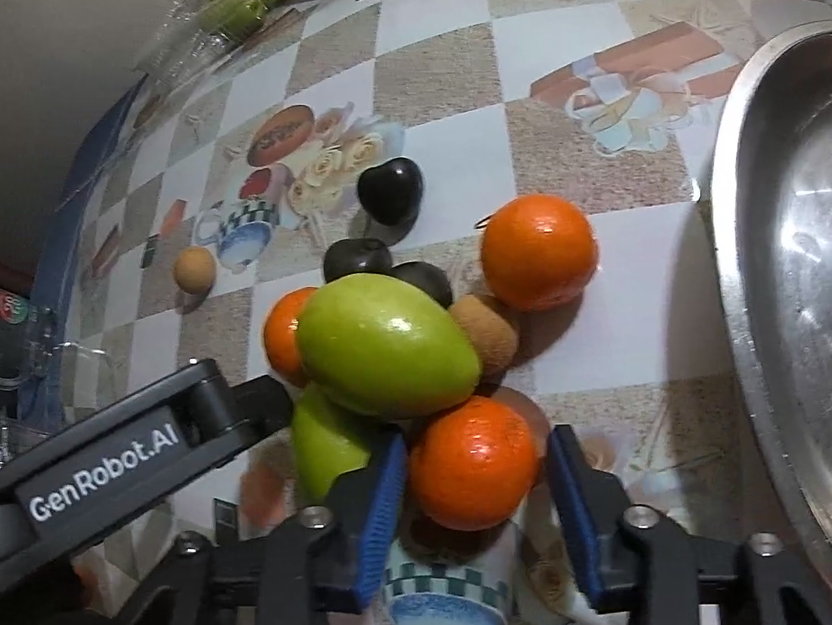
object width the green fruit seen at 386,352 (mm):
47
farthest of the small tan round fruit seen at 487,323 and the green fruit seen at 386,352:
small tan round fruit
